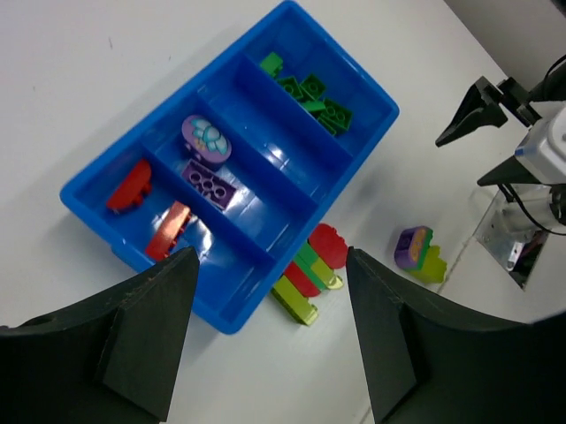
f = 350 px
**Question:** closer one? the spot at <461, 144> / the spot at <333, 355>
**Answer:** Between the spot at <333, 355> and the spot at <461, 144>, the nearer to the camera turns out to be the spot at <333, 355>.

**Question:** At what distance from the camera does the spot at <325, 176> appear in millimeters? A rough figure will do.
**Answer:** Along the camera's viewing axis, the spot at <325, 176> is 473 millimeters out.

**Question:** Is the separation between the spot at <52, 197> and the camera under 250 millimeters? Return a boolean.
**Answer:** False

**Question:** camera to the spot at <179, 374> distance pls
Use millimeters. A rough figure will do.
**Answer:** The distance between the lens and the spot at <179, 374> is 367 millimeters.

**Question:** depth from camera for the spot at <469, 273>
Use millimeters. A rough figure will do.
**Answer:** By my estimate, the spot at <469, 273> is 531 millimeters from the camera.

**Question:** How far is it from the spot at <461, 144> over to the spot at <333, 355> in millimeters? A rough figure will do.
**Answer:** The spot at <461, 144> and the spot at <333, 355> sit about 412 millimeters from each other.

